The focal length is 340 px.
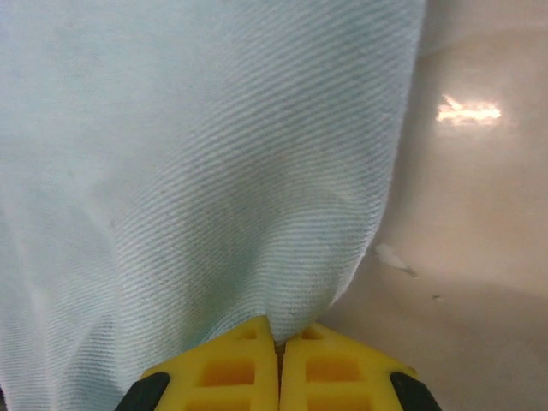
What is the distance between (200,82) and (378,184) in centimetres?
5.3

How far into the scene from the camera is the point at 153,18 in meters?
0.099

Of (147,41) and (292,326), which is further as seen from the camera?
(147,41)

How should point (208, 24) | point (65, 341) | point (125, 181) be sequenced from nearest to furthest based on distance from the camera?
point (208, 24)
point (125, 181)
point (65, 341)

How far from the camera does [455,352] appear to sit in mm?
78

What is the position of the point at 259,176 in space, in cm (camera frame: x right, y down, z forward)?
(-0.4, -0.8, 8.2)

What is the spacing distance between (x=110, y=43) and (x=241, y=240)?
8.1 cm

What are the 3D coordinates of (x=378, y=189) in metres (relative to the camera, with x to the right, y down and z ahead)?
(0.023, -0.004, 0.075)

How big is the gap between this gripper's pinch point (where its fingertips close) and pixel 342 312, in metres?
0.020

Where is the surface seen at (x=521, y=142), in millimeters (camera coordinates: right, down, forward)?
(45, -12, 61)

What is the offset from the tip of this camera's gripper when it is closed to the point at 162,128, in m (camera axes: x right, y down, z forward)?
(-0.035, -0.060, 0.011)

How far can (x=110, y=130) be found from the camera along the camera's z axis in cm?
11.8

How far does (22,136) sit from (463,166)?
0.166m

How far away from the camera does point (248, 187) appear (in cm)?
8.3

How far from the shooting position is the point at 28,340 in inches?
6.39

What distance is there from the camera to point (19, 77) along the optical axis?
0.445 feet

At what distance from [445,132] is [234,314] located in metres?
0.072

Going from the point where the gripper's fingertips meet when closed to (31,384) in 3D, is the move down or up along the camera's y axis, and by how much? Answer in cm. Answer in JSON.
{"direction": "down", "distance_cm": 5.0}

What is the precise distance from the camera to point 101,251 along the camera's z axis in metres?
0.131

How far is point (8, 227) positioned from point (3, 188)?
0.062ft

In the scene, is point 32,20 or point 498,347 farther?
point 32,20

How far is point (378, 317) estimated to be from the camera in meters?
0.089

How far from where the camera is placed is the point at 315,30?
0.069 m

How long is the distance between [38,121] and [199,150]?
9.8cm

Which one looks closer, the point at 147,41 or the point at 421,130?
the point at 421,130

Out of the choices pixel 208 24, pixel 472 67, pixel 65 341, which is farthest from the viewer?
pixel 65 341

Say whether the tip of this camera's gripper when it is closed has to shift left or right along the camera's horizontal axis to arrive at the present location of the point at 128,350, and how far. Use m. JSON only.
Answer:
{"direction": "left", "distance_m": 0.046}
